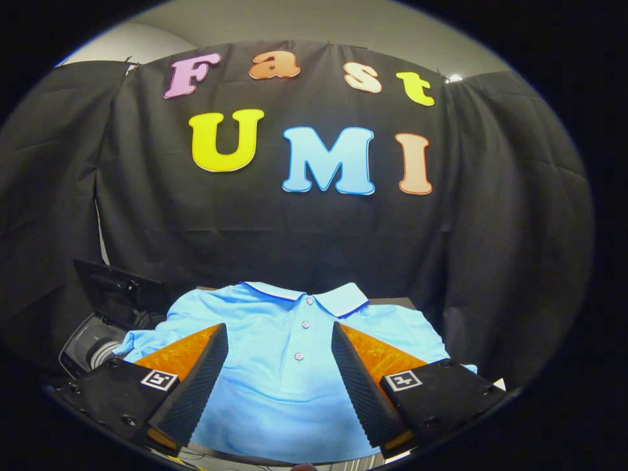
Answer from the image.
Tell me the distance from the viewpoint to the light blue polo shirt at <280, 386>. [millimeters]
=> About 149 millimeters
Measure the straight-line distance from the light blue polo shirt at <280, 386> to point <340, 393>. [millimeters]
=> About 57 millimeters
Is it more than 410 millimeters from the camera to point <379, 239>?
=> Yes
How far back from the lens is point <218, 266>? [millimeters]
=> About 882 millimeters
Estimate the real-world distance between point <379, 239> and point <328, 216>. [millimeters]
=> About 239 millimeters
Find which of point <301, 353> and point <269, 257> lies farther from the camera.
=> Point <269, 257>
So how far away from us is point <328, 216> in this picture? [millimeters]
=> About 844 millimeters
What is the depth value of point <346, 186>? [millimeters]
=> About 811 millimeters
